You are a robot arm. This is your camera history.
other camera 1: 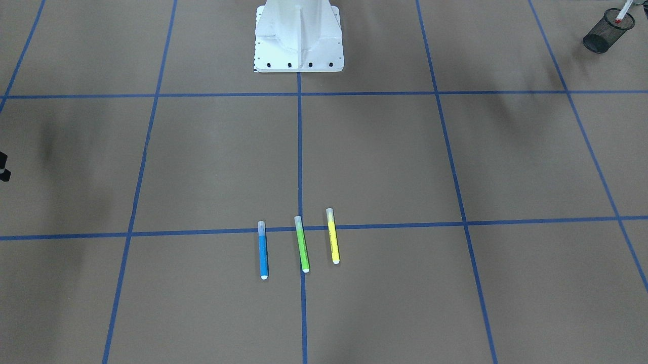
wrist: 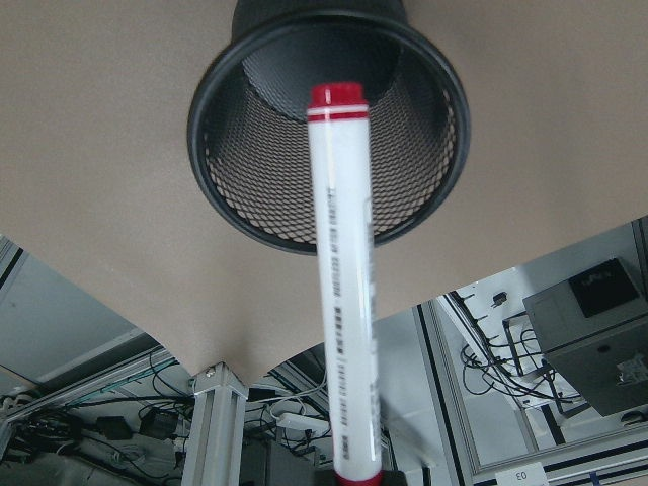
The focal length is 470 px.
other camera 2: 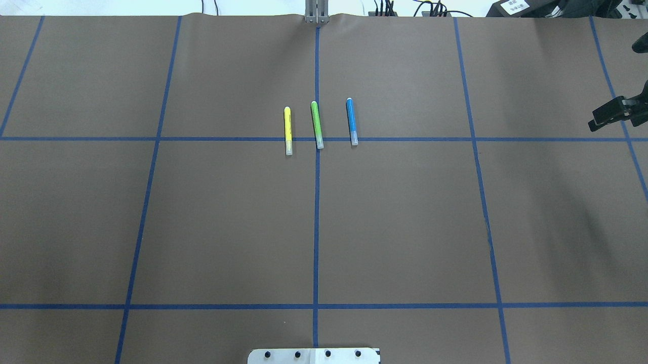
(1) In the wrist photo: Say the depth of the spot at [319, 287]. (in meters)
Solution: 0.354 metres
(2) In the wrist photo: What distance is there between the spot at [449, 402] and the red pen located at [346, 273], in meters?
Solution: 0.951 metres
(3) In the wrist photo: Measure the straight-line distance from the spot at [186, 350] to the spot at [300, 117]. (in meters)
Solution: 0.234 metres
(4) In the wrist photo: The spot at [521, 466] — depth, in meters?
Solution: 0.823 metres
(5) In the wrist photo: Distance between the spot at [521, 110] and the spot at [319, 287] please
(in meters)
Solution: 0.182 metres
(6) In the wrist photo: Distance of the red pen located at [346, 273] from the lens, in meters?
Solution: 0.109 metres
